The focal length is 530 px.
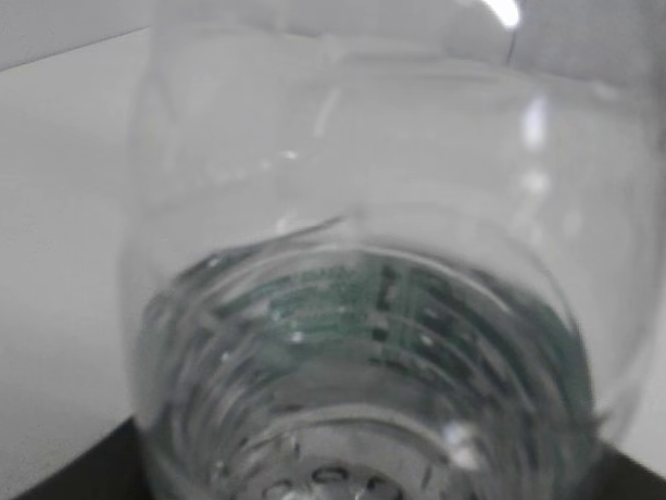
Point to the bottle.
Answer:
(365, 317)

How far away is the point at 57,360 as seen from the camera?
0.180 metres

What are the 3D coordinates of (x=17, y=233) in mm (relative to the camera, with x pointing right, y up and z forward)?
(-137, 7, 234)

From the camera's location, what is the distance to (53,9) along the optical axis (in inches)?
14.66

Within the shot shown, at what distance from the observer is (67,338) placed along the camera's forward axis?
0.189 m

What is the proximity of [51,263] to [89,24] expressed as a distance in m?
0.258

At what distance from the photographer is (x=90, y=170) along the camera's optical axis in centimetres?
28.3

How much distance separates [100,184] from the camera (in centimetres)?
27.2

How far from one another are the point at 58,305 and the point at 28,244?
45 millimetres

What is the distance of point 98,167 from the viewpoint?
0.285 m

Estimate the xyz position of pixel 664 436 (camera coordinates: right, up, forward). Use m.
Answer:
(0.105, -0.059, 0.172)

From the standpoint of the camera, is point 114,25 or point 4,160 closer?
point 4,160

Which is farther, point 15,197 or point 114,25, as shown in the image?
point 114,25

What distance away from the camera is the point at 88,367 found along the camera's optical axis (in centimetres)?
17.9

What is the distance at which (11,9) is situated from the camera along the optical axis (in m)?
0.350

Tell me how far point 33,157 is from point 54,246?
0.087 m

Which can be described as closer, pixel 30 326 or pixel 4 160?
pixel 30 326

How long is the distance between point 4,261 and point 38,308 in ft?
0.116
